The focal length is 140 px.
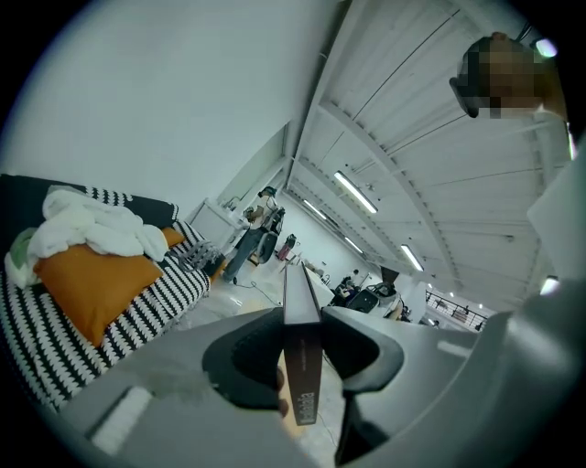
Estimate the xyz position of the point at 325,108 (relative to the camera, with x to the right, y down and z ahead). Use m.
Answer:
(0.382, -1.742, 1.466)

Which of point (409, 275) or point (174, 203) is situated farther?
point (409, 275)

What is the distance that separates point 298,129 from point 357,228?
3.513m

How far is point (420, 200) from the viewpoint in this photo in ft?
5.855

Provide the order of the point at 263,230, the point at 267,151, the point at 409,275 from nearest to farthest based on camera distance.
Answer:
1. the point at 263,230
2. the point at 267,151
3. the point at 409,275

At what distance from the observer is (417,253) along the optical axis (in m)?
3.011

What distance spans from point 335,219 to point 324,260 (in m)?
1.460

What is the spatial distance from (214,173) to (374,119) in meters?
2.013

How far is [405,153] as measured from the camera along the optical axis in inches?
55.94

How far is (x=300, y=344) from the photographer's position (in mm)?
95

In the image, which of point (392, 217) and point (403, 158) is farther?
point (392, 217)

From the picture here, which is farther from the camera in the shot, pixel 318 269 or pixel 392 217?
pixel 318 269

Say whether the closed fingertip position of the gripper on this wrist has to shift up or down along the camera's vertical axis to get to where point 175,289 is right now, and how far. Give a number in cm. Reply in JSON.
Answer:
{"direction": "down", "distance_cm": 25.6}

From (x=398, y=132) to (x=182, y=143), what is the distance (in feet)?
7.220

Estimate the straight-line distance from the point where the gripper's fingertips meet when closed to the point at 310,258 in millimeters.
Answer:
4761

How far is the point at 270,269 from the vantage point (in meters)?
3.533

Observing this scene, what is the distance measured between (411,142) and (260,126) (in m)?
1.800

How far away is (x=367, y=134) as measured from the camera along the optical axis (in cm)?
156.8

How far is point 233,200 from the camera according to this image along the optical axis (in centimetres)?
189.6

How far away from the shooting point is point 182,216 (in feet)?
3.782

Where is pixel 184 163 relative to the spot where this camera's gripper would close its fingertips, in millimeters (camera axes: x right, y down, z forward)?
(-818, -579, 654)

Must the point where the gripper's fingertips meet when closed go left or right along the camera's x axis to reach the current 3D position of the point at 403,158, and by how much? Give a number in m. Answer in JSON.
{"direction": "right", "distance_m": 1.478}

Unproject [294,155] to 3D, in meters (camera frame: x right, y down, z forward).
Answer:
(-0.074, -2.003, 3.164)

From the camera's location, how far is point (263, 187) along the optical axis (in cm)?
309.4

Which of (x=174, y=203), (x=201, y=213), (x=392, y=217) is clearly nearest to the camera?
(x=174, y=203)

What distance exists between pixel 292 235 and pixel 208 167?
12.596ft

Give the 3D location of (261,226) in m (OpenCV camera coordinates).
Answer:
(-0.463, -0.126, 1.747)
